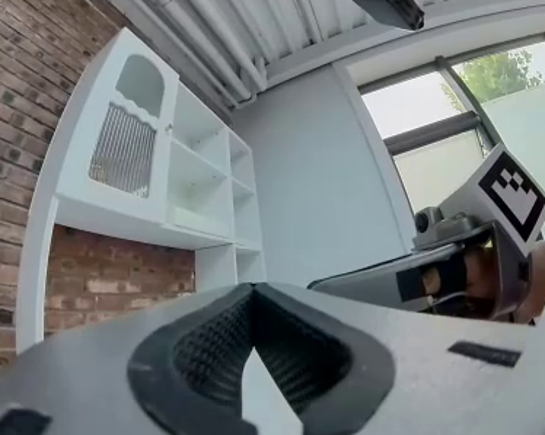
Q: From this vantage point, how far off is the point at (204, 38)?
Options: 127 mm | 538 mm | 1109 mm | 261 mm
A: 1109 mm
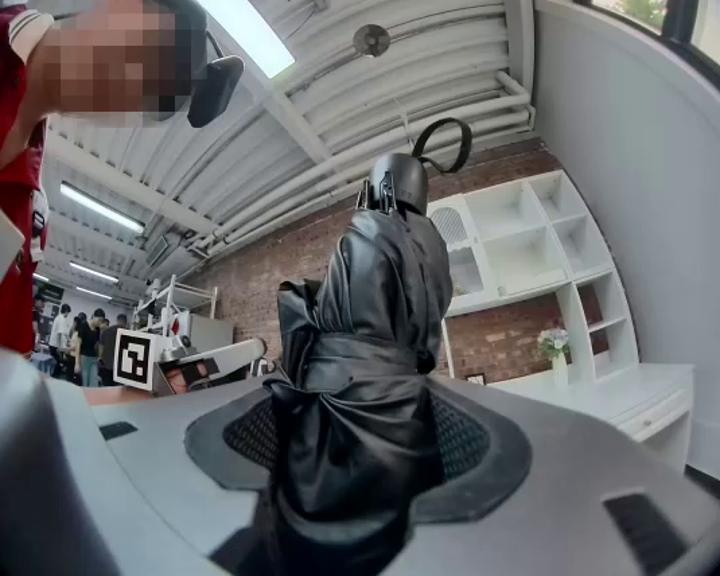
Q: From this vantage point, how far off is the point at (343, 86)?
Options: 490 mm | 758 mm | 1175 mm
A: 1175 mm
